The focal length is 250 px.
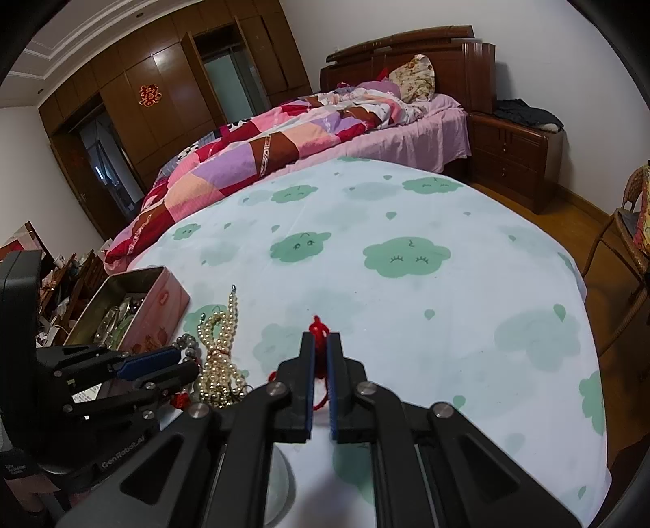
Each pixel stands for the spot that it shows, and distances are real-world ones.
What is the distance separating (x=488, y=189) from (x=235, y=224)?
4.892 ft

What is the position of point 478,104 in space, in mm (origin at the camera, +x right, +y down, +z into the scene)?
(946, -1016, 959)

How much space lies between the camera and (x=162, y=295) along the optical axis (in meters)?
0.212

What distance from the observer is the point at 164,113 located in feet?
7.024

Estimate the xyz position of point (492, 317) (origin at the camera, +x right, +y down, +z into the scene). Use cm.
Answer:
(11.2, 2.6, 12.9)

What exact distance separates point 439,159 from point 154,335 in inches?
54.14

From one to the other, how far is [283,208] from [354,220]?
111mm

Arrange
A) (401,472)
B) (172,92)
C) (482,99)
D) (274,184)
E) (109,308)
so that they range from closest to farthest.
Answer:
(401,472)
(109,308)
(274,184)
(482,99)
(172,92)

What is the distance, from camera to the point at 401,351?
0.141m

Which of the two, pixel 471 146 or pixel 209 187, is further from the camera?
pixel 471 146

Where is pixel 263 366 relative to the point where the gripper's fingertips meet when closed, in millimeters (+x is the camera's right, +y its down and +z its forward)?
(-40, 27, 36)

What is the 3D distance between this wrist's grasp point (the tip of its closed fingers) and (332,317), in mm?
50

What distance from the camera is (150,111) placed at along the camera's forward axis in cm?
203.0

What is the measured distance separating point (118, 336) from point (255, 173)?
0.817 m

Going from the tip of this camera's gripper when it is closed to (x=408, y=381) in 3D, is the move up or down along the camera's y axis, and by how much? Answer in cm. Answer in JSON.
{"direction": "down", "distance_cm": 2.3}

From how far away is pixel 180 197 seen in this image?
31.83 inches

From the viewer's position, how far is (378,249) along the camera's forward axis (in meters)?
0.210

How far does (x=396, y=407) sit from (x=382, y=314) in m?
0.101

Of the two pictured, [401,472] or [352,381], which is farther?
[352,381]

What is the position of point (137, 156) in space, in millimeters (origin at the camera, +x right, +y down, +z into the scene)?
(-2287, -1537, 2263)

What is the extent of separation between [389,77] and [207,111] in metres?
2.338

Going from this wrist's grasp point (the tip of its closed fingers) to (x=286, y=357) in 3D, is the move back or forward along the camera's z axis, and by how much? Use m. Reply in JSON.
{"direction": "forward", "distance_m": 0.036}

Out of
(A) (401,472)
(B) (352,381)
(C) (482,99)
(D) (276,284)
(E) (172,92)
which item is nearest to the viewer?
(A) (401,472)

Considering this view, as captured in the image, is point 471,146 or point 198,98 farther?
point 198,98

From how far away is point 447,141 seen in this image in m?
1.054

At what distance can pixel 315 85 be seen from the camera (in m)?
2.700

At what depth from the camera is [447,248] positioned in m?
0.183
